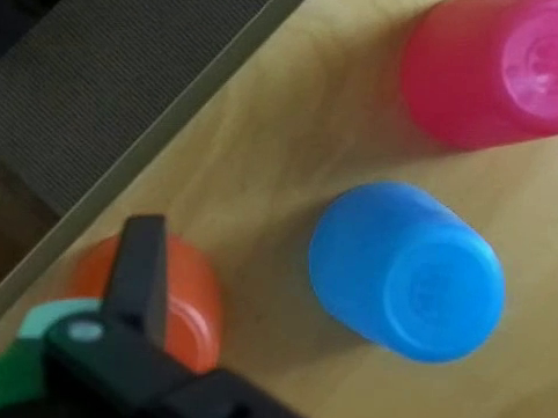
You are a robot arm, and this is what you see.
Judging by eye, the blue cup seen at (403, 265) is 13.1 inches from the camera.
The scene depth at the orange cup seen at (192, 327) is 13.3 inches.
Straight-line distance, the orange cup seen at (192, 327) to the blue cup seen at (403, 265): 3.4 inches.
The estimated width of the blue cup seen at (403, 265) is 2.5 inches.
